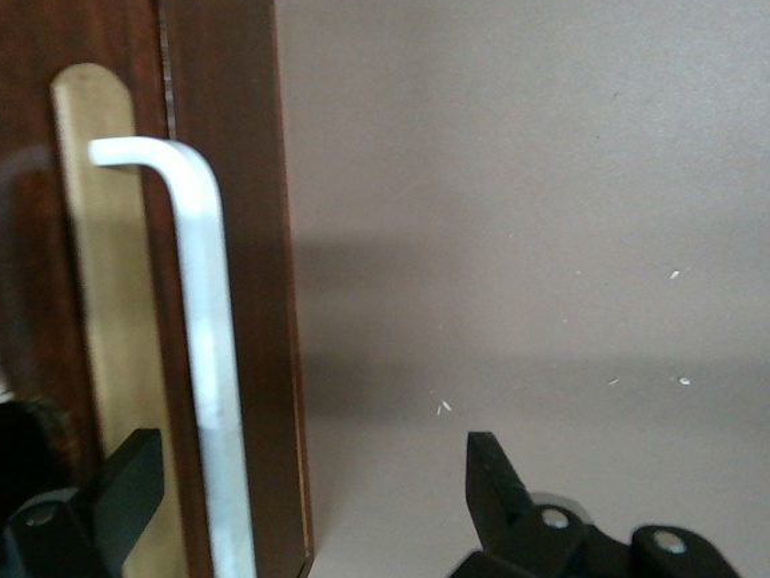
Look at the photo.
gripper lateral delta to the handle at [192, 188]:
30 millimetres to the left
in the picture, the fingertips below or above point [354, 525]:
above
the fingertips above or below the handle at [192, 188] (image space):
below
